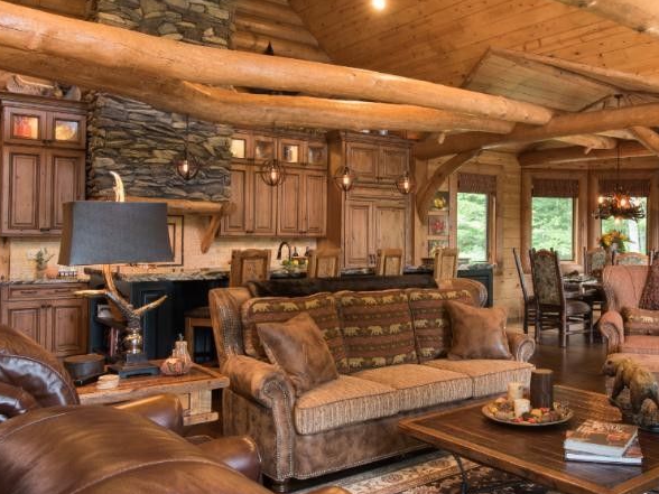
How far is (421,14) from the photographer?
274 inches

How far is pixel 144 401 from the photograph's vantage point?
2605 mm

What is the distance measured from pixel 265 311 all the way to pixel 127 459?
3132mm

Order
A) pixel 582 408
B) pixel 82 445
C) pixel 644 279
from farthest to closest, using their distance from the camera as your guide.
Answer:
1. pixel 644 279
2. pixel 582 408
3. pixel 82 445

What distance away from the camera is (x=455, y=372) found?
3.93 metres

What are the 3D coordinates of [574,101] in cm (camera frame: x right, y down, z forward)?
(302, -180, 749)

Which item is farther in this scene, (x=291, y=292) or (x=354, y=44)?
(x=354, y=44)

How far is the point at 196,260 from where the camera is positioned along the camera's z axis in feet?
27.1

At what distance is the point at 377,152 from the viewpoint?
9.01 meters

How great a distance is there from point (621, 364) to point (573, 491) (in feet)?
2.98

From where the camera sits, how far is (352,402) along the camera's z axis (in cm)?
351

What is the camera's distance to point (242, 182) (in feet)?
27.7

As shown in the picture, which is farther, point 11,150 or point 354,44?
point 354,44

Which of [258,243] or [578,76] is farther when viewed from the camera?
[258,243]

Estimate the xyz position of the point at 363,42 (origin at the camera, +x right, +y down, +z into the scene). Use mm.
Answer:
(467, -2572, 8086)

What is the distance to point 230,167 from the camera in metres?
8.06

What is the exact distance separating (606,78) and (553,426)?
4965 millimetres

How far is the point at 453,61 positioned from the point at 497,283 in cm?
426

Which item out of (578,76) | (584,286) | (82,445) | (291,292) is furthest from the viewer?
(584,286)

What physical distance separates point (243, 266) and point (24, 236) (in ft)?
7.19

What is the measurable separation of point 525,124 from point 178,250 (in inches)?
169

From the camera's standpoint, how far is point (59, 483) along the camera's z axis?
2.61 ft

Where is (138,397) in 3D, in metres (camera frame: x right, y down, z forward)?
(-0.80, 0.66, 3.10)
